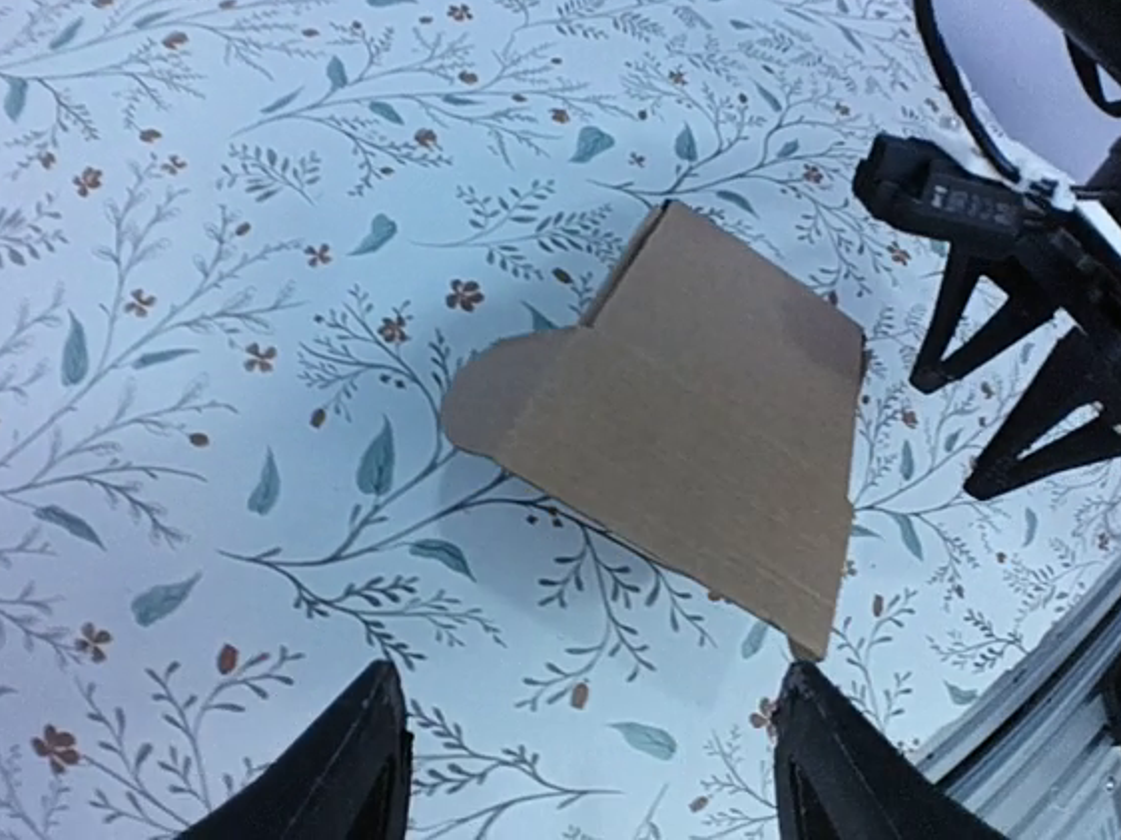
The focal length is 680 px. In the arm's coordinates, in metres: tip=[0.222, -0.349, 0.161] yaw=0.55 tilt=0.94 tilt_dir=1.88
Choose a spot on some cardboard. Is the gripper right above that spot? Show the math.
Cardboard: at (687, 420)
Spot straight below the gripper: (462, 679)
Error right in the picture ~ 0.055 m
Error up in the picture ~ 0.081 m
Picture right, in the arm's axes = (cos(yaw), sin(yaw)) = (cos(0.55), sin(0.55)) = (0.853, 0.523)
Picture up, in the arm's axes = (-sin(yaw), cos(yaw)) = (-0.523, 0.853)
Move = error right * picture right + error up * picture up = 0.055 * (0.853, 0.523) + 0.081 * (-0.523, 0.853) = (0.005, 0.098) m
Target = tip + move = (0.222, -0.349) + (0.005, 0.098) = (0.227, -0.251) m
Length of the move = sqrt(0.005**2 + 0.098**2) = 0.098 m
Lined up (within 0.02 m)? 0.098 >= 0.02, so no
